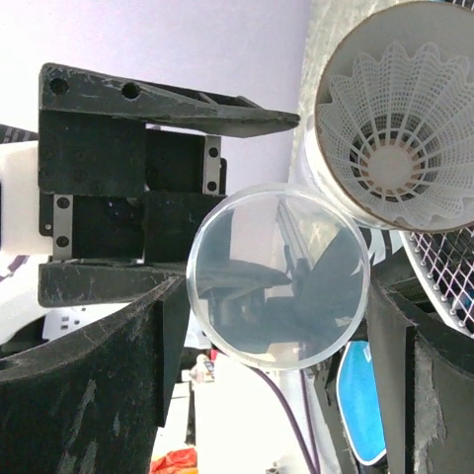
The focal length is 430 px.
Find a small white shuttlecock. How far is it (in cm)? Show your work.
Pixel: (410, 125)
Edge pixels: (353, 66), (473, 197)
Size in the image = √((473 - 353)² + (197 - 66)²) = 178 px
Physical size ≈ 5.6 cm
Distance from the camera = focal length · physical size / size in the image = 430 · 5.6 / 178 = 13.5 cm
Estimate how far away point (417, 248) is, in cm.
27.1
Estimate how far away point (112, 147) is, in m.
0.210
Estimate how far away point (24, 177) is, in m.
0.207
